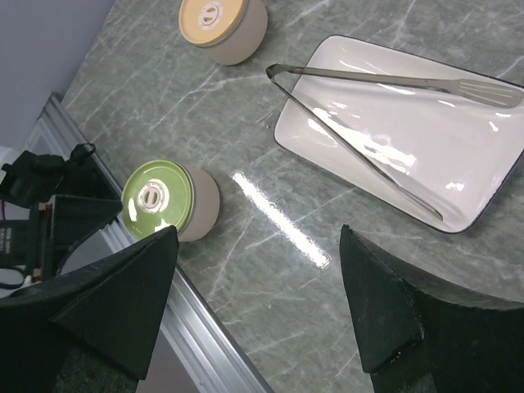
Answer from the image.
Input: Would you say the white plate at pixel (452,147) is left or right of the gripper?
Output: Right
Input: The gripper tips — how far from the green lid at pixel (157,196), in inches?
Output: 13.2 inches
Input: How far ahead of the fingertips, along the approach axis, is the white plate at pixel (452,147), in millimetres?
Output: 166 millimetres
